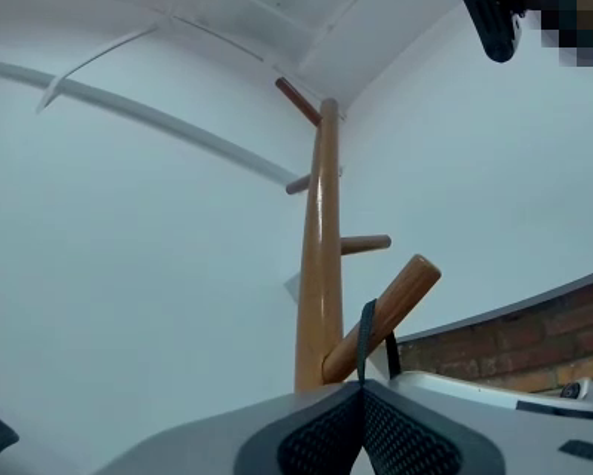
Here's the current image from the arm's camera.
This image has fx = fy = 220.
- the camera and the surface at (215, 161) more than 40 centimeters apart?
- Yes.
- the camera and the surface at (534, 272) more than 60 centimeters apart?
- No.
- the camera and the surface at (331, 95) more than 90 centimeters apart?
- Yes.
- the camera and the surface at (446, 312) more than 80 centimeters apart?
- No.
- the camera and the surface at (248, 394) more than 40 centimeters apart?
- Yes.
